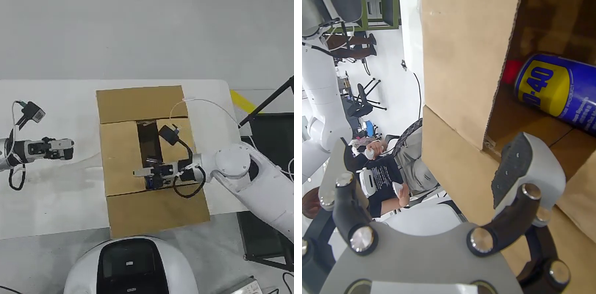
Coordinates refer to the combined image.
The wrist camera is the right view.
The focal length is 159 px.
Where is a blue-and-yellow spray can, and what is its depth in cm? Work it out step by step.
Pixel: (574, 93)
Edge pixels: (561, 119), (587, 64)
Span in pixels = √((587 − 561)² + (119 − 64)²) = 61 px
True span ≈ 5.9 cm
Distance from the camera = focal length × true span ÷ span in pixels = 159 × 5.9 ÷ 61 = 15.4 cm
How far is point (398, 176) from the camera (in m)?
1.112
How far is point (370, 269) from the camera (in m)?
0.050
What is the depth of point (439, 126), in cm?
21.4
